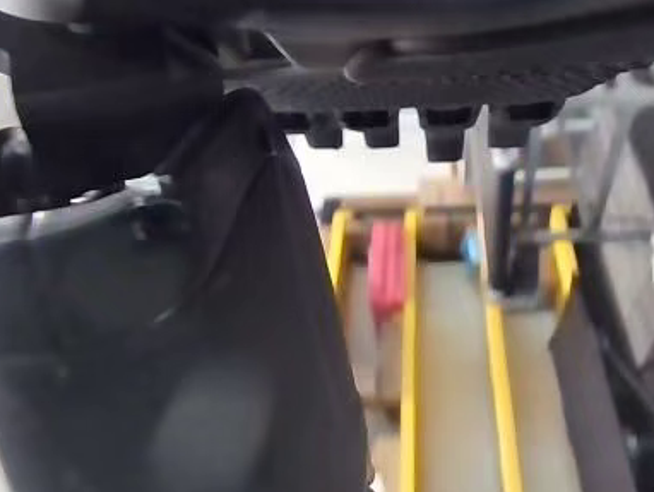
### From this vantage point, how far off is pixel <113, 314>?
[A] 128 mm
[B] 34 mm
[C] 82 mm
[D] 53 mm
D

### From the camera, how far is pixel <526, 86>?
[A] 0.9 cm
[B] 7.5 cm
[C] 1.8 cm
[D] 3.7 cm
B

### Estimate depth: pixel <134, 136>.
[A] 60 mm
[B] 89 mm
A

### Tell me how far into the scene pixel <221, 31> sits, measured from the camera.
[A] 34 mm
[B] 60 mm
B

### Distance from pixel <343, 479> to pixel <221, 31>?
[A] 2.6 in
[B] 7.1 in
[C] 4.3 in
A

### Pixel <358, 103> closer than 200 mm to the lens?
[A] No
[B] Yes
B

